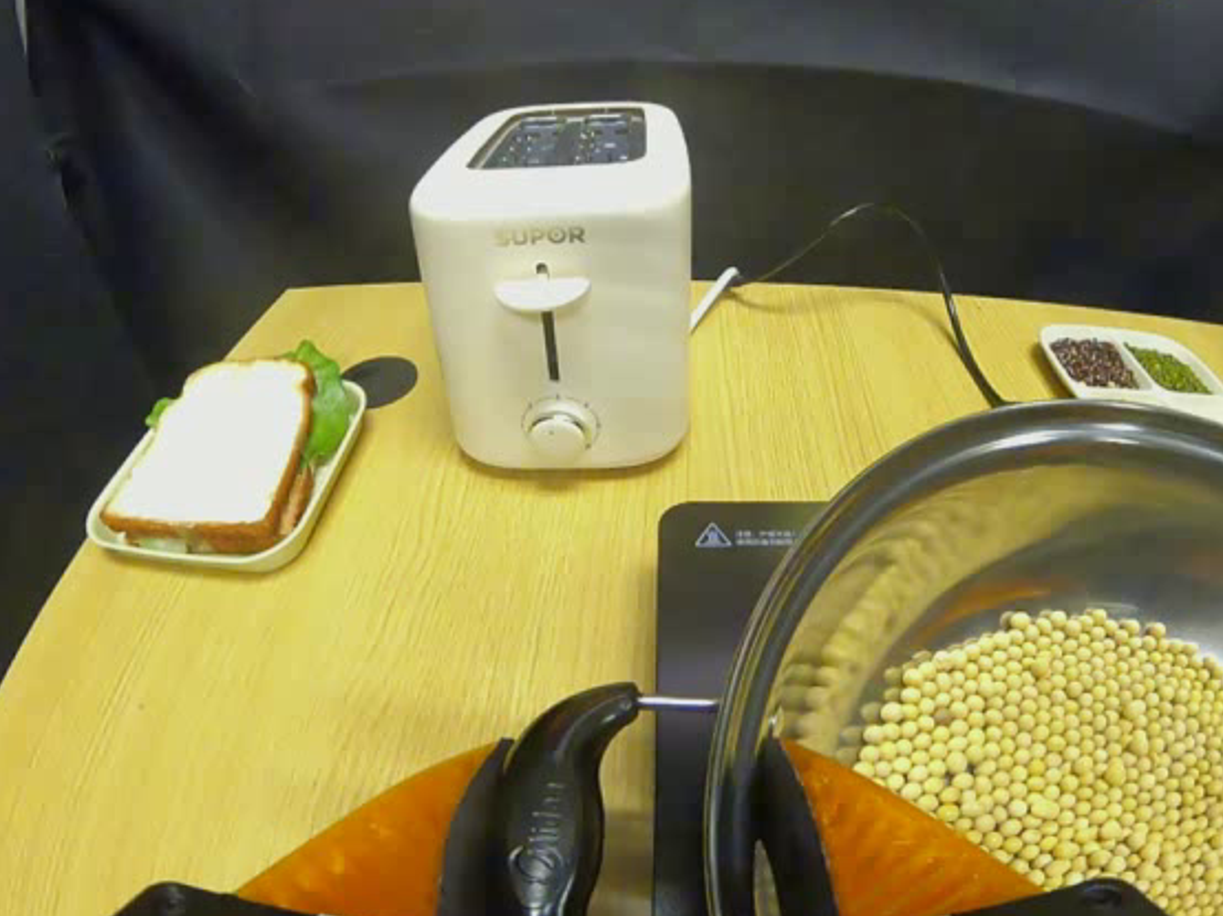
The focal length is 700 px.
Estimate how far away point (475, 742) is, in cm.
23.1
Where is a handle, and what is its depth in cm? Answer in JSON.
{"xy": [548, 789], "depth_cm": 11.6}
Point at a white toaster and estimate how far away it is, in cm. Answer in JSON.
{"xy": [548, 210], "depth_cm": 24.9}
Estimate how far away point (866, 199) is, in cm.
51.4
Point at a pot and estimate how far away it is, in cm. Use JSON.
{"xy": [1060, 502], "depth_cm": 19.5}
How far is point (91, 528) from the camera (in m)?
0.263
